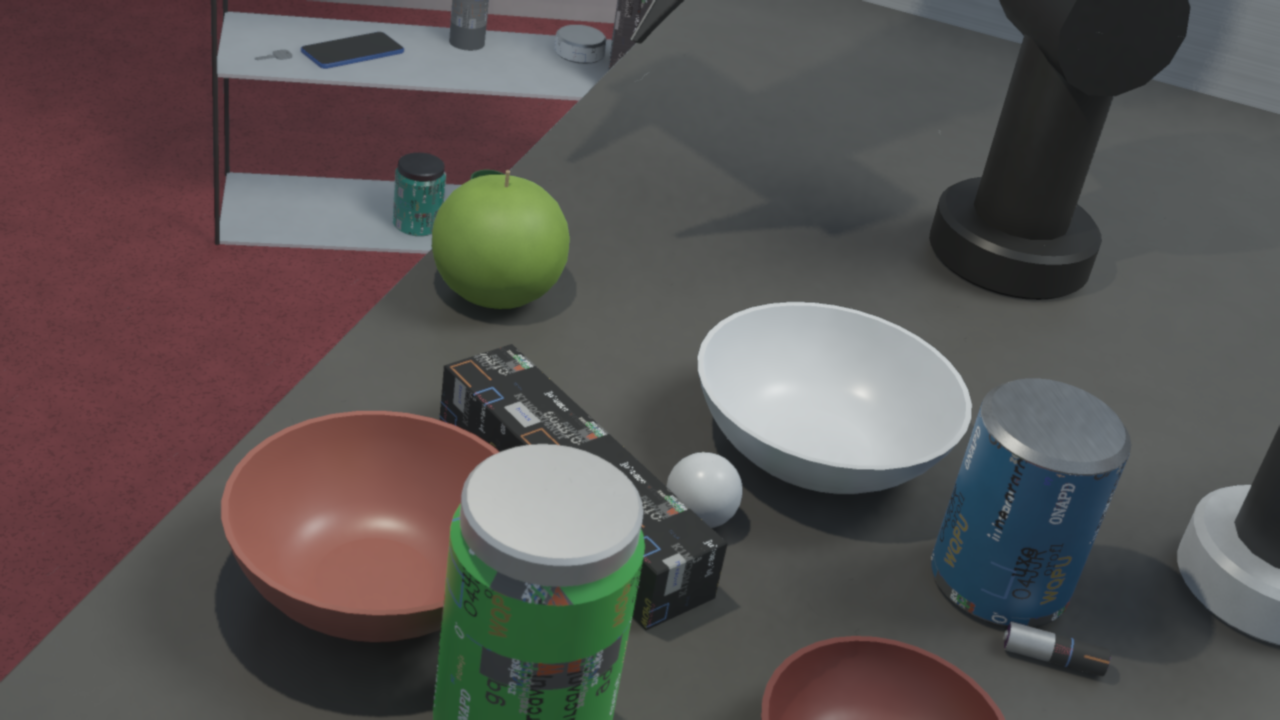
Operator: Pick the nearer of the can at x=1029, y=501 and the bowl at x=831, y=396.
A: the bowl
B: the can
Robot: B
Operator: Tell me the distance from the viewpoint to the battery at x=1057, y=649.
A: 133.3 centimeters
B: 79.1 centimeters
C: 224.6 centimeters
D: 46.9 centimeters
Robot: B
Operator: Say the depth of the spot at x=358, y=575.
A: 123.0 centimeters
B: 194.8 centimeters
C: 77.6 centimeters
D: 308.7 centimeters
Robot: C
Operator: Is the spot at x=372, y=69 nearer to the point the photo was taken from than the spot at x=942, y=673?
A: No
B: Yes
Robot: A
Operator: How much more depth does the spot at x=959, y=589 have than the spot at x=603, y=609?
A: 18.4 centimeters
B: 8.5 centimeters
C: 3.9 centimeters
D: 39.7 centimeters
Robot: A
Operator: the depth at the spot at x=499, y=299?
A: 59.9 centimeters
B: 95.6 centimeters
Robot: B
